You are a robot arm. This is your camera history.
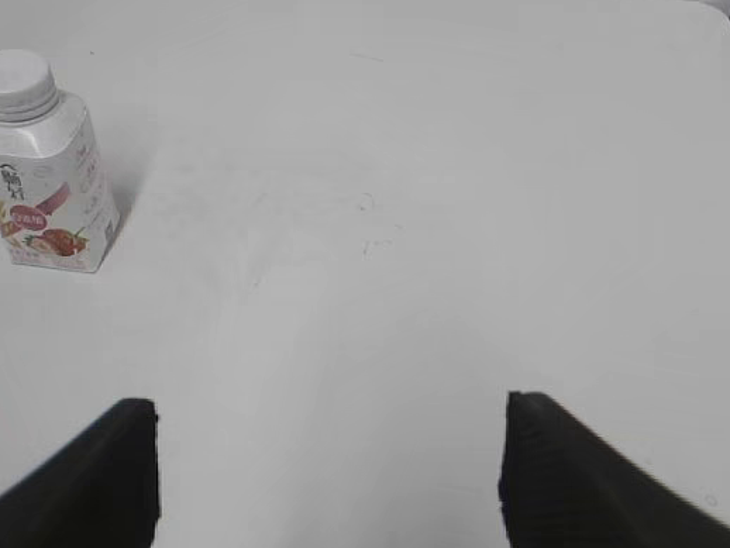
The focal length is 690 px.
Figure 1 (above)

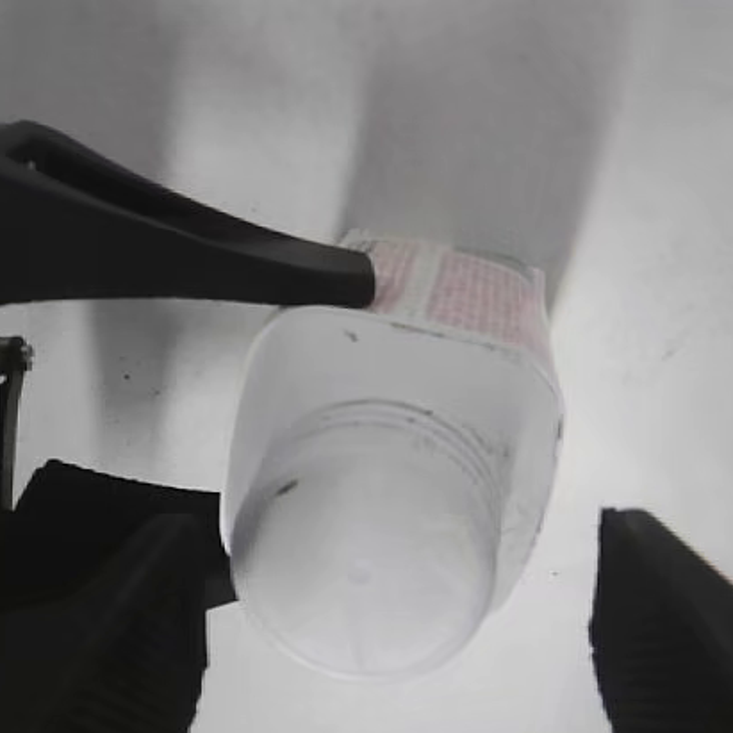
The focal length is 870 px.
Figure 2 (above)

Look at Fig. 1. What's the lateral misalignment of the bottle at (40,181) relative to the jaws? left 0.153 m
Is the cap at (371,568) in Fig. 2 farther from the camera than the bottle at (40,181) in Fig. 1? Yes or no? no
